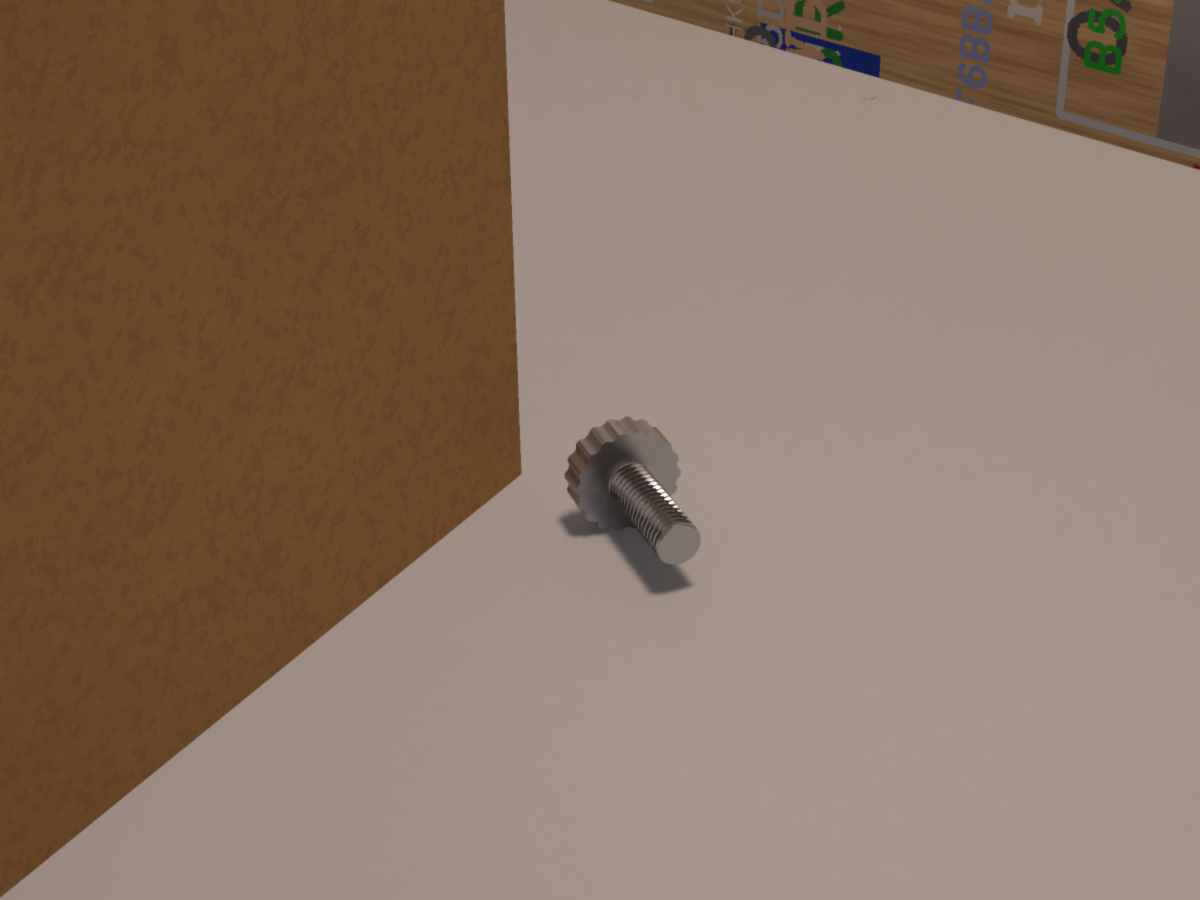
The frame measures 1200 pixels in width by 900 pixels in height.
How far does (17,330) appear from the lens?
32.2 centimetres

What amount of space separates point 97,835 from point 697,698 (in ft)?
0.37

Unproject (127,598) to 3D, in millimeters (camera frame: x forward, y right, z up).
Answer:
(361, -82, -26)

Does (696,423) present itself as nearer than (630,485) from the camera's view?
No

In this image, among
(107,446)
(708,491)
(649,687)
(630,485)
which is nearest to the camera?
(107,446)

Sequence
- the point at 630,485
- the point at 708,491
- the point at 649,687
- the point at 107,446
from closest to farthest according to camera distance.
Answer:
the point at 107,446 → the point at 649,687 → the point at 630,485 → the point at 708,491

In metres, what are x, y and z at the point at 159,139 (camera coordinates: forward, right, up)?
(0.338, -0.071, 0.050)

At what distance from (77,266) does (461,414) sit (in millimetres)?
126

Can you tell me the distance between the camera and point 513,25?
0.73 metres

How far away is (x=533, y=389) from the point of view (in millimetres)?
505

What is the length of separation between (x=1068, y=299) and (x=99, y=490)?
28.7 cm

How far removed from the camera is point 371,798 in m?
0.37

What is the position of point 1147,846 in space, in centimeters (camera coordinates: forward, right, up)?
(36.0, 9.4, -6.8)

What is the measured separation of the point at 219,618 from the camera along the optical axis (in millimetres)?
386

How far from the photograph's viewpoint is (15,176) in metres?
0.31

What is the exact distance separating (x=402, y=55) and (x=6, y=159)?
9.9 centimetres

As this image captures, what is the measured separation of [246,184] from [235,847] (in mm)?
115

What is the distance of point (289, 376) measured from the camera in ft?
1.26

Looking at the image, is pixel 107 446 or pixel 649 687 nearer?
pixel 107 446

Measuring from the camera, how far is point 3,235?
1.030 feet

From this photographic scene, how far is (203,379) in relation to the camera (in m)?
0.36

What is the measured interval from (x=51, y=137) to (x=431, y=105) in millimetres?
101
